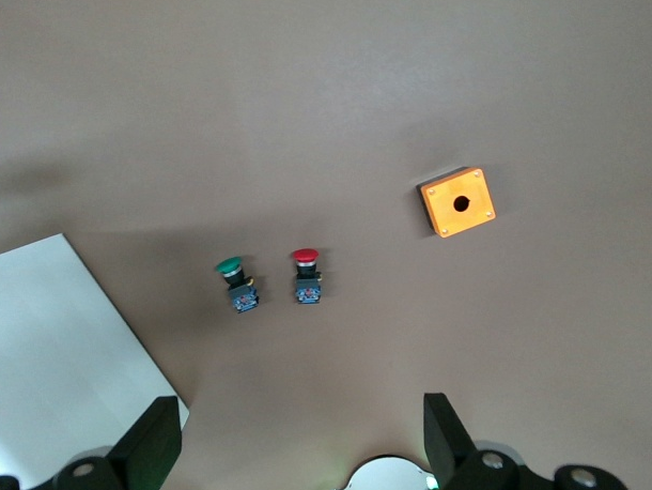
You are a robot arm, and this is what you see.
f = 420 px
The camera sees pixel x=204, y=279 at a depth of 63 centimeters.
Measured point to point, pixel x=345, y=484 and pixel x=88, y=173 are 66 centimeters apart.
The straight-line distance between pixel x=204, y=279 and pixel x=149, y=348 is 15 centimeters.
